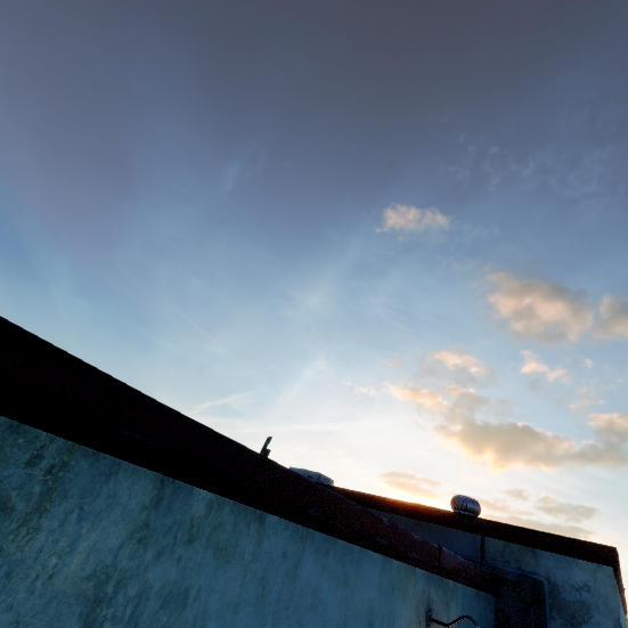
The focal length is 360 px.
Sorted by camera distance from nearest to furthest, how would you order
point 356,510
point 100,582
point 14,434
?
1. point 14,434
2. point 100,582
3. point 356,510

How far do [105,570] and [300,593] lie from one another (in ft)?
4.65

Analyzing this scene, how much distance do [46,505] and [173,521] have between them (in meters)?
0.59

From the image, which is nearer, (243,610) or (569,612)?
(243,610)

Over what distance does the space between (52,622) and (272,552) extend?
1.19m

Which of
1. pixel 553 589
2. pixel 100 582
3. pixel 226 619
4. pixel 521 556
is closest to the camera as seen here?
pixel 100 582

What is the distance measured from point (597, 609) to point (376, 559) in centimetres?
464

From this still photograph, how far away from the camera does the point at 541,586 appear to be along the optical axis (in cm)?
586

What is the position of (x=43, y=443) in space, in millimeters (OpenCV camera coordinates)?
(-1021, 490, 1425)

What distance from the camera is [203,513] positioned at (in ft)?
6.40

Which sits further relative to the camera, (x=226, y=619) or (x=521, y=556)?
(x=521, y=556)

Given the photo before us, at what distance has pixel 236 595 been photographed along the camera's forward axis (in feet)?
6.81

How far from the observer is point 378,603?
10.6 feet

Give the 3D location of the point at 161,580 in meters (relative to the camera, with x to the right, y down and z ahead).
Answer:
(-0.70, 1.22, 1.75)

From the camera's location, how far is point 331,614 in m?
2.71

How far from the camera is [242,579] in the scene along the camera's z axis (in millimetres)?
2114

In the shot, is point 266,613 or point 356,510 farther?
point 356,510

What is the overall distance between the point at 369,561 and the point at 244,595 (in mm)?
1469

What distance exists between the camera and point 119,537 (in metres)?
1.62

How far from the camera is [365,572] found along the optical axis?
10.2ft

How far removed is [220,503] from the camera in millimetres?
2039

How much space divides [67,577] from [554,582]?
710 centimetres

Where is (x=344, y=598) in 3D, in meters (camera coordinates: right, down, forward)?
(0.24, 2.14, 2.86)
